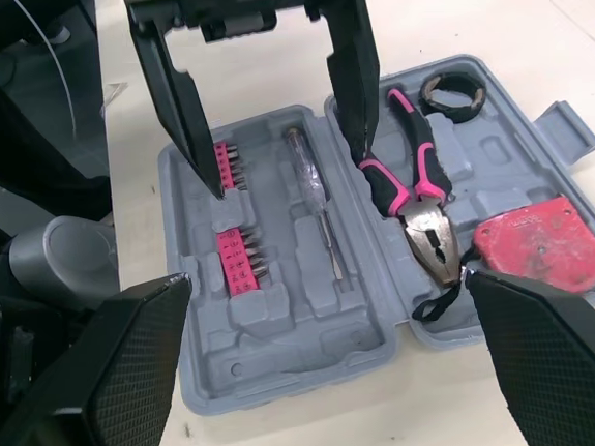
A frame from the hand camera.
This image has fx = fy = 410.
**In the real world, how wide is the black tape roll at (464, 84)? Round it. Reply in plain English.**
Measured across, the black tape roll at (464, 84) comes to 2 in.

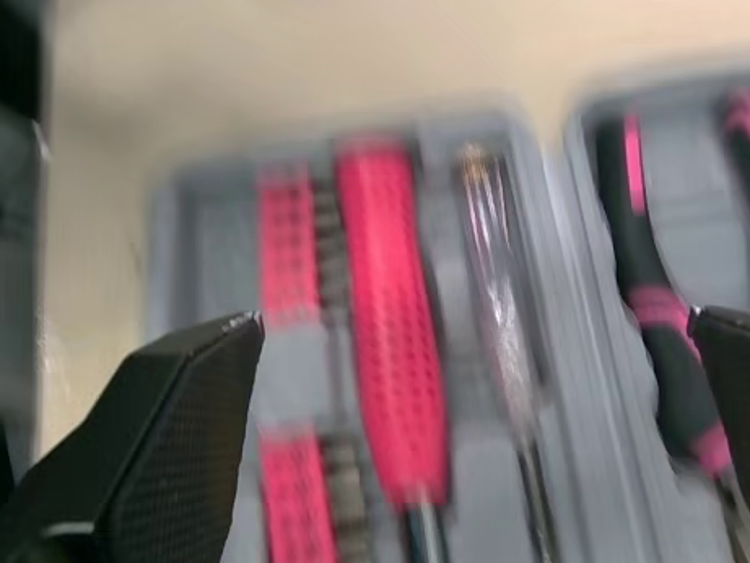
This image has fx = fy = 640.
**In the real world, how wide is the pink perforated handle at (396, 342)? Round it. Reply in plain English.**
Measured across, the pink perforated handle at (396, 342) comes to 1 in.

